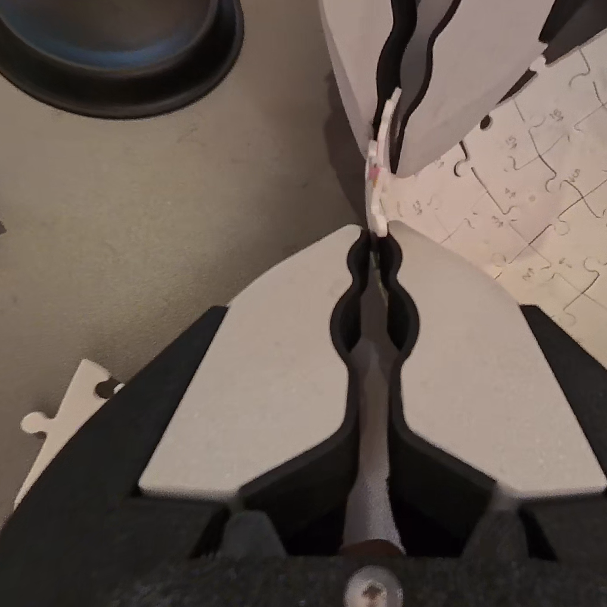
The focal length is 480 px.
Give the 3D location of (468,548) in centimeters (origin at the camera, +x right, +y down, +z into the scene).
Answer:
(2.0, 2.9, 5.7)

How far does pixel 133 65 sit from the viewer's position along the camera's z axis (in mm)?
170

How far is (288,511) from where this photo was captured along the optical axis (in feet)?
0.24

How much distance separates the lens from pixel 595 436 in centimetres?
6.5

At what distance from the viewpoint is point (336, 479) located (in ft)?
0.24

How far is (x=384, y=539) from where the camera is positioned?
15.9 centimetres

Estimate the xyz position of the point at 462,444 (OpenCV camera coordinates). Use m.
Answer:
(0.023, 0.020, 0.068)

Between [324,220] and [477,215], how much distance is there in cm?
5.6

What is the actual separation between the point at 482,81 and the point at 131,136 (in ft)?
0.41

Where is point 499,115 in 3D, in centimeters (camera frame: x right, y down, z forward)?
(6.8, -6.4, 15.0)

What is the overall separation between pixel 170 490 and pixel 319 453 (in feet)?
0.07

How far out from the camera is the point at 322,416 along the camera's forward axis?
0.07m

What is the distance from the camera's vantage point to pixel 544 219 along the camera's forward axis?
0.537 ft

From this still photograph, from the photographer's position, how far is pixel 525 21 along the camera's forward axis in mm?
99

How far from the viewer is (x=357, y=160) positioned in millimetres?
185
